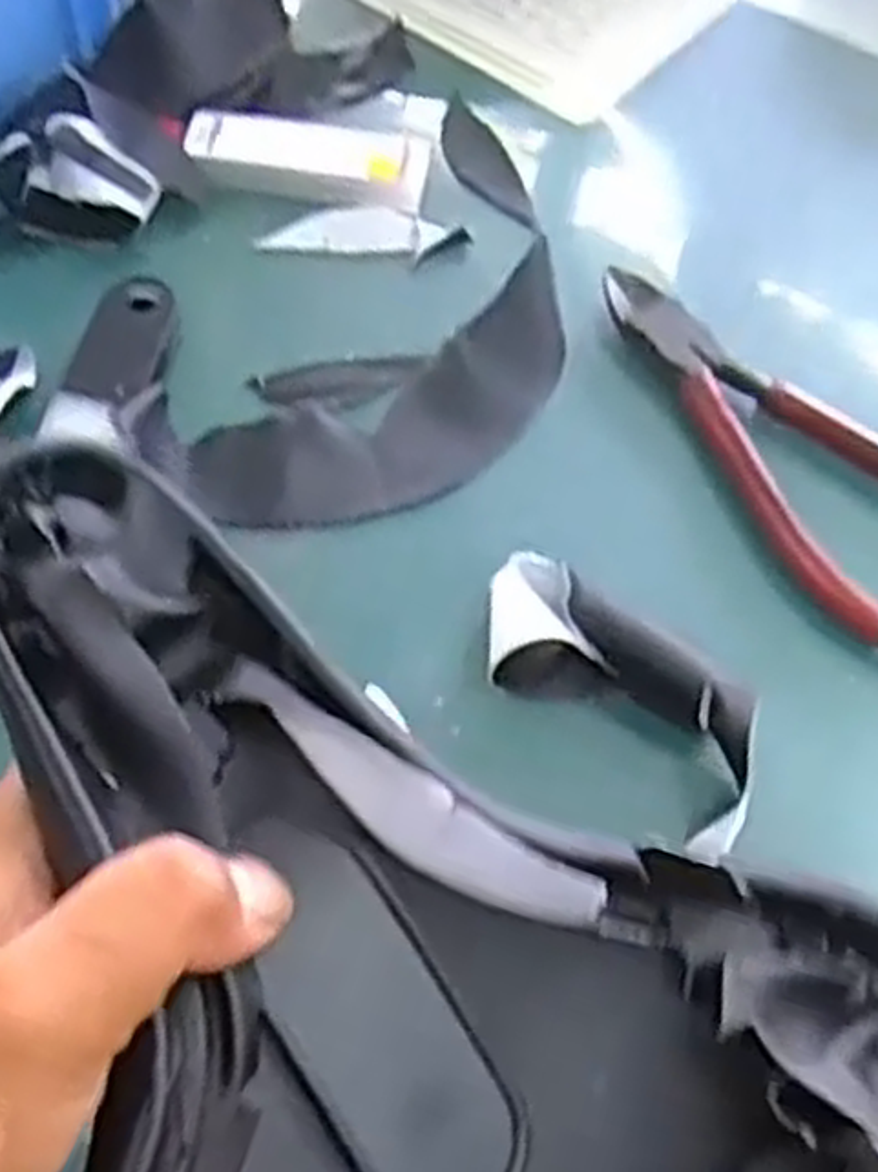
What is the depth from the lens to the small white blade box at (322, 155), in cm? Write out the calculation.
Edge pixels: (181, 143), (428, 174)
Physical span parallel to the image plane ≈ 8.3 cm
Span in the image = √((428 − 181)² + (174 − 143)²) = 249 px
Focal length ≈ 1330 px
Depth = focal length × physical span ÷ span in the image = 1330 × 8.3 ÷ 249 = 44.3 cm
